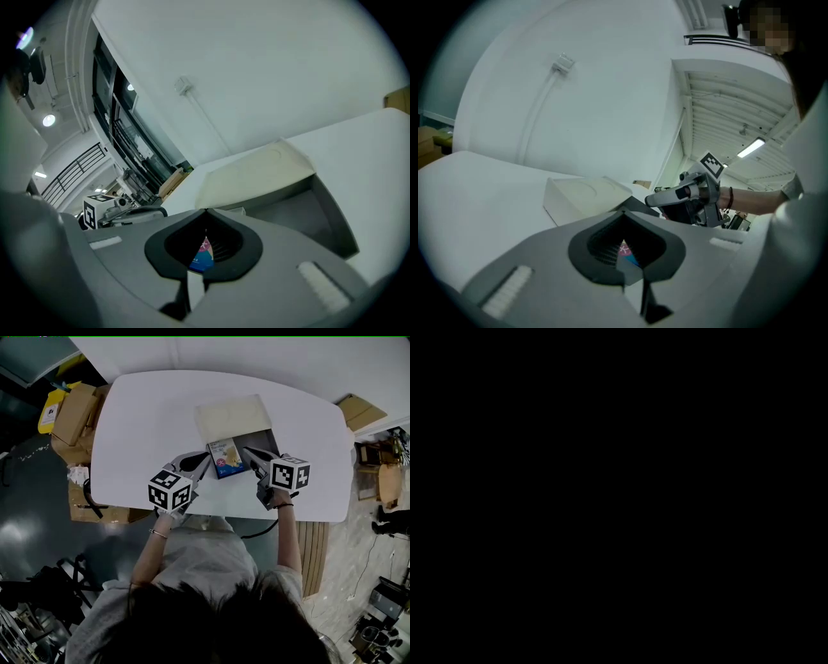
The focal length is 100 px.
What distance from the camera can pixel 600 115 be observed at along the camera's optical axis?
0.545 meters

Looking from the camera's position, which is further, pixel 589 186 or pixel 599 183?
pixel 599 183

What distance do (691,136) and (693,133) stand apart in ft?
0.641

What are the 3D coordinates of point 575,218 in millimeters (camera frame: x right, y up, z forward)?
(-83, -94, 145)

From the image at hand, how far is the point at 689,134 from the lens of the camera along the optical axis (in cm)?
262.8

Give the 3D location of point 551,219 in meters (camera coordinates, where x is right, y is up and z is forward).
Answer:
(-0.167, -0.129, 0.175)

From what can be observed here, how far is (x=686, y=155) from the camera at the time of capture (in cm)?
442.3

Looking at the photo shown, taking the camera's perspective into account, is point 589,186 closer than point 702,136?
Yes

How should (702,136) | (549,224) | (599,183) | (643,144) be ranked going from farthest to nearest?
(702,136) → (643,144) → (599,183) → (549,224)

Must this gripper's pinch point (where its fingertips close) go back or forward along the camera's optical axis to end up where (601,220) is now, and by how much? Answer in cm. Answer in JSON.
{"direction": "back", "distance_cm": 2.6}

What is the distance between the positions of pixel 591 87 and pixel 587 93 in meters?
0.044

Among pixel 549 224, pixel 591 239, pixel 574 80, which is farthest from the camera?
pixel 574 80

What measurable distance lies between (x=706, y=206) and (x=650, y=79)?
103.8 centimetres

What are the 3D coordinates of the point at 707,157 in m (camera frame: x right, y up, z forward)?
(0.188, 0.014, 0.177)

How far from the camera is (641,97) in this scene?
73.3 cm

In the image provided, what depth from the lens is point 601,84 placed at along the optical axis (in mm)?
464

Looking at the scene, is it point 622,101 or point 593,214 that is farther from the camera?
point 622,101

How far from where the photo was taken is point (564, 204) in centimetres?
15.7

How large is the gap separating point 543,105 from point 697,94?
92.92 inches

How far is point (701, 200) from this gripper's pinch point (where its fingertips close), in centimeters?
16.0

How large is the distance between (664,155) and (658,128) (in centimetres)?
70.6

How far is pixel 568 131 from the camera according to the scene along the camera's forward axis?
453mm

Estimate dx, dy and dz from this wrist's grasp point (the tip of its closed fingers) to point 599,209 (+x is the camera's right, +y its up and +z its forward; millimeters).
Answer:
(-58, -42, 80)

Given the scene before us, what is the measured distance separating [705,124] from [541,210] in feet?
10.848

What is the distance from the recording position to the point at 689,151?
12.678 feet

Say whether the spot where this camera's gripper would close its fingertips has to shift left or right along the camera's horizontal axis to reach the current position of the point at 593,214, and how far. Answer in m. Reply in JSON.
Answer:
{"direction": "left", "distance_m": 0.064}

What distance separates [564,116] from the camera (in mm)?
409
